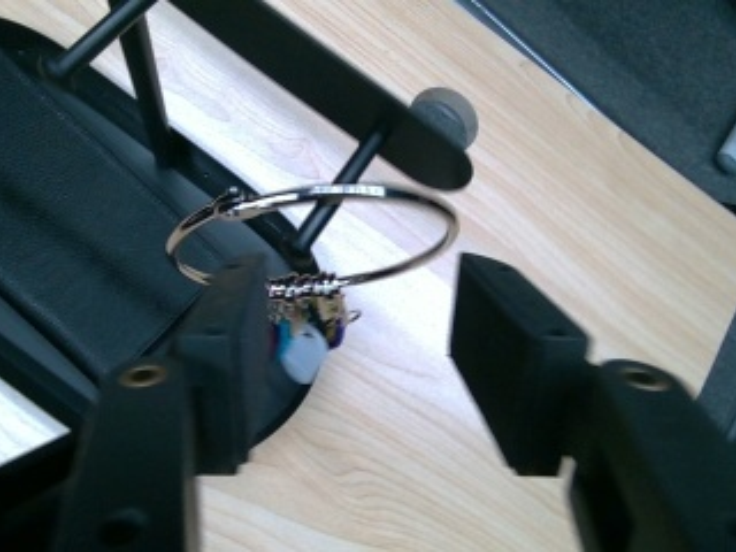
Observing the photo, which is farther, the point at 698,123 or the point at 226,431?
the point at 698,123

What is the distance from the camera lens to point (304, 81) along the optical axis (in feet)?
0.418

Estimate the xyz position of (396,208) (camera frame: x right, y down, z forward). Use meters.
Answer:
(0.018, -0.044, 0.327)

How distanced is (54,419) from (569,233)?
341 millimetres

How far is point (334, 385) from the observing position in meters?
0.296

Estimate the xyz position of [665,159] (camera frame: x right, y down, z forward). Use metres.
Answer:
(0.693, -0.272, 1.237)

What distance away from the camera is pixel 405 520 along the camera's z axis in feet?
0.960

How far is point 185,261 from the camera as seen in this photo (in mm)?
271

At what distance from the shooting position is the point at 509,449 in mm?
84

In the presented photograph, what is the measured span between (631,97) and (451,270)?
45.29 inches

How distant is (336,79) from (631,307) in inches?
12.28

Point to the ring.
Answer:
(313, 235)

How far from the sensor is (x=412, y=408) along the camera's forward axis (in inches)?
12.06

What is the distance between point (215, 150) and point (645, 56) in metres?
1.316

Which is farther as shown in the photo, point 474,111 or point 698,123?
point 698,123

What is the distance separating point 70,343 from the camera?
9.63 inches

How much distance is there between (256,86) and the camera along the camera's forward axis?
12.48 inches

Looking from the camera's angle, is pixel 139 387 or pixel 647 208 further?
pixel 647 208
